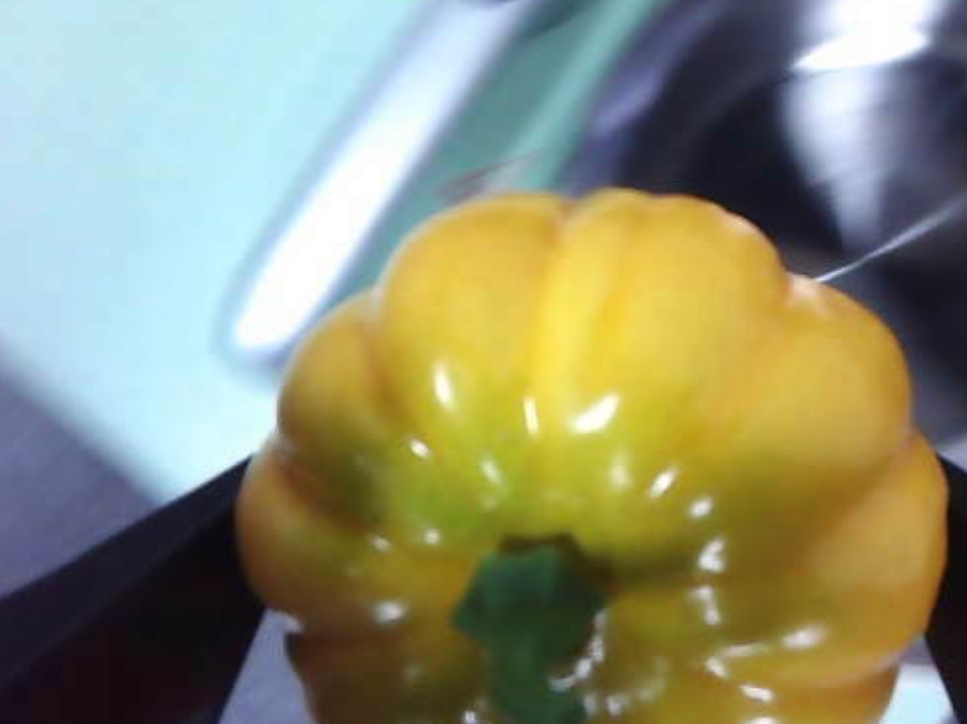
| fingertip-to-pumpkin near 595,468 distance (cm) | 4.5 |
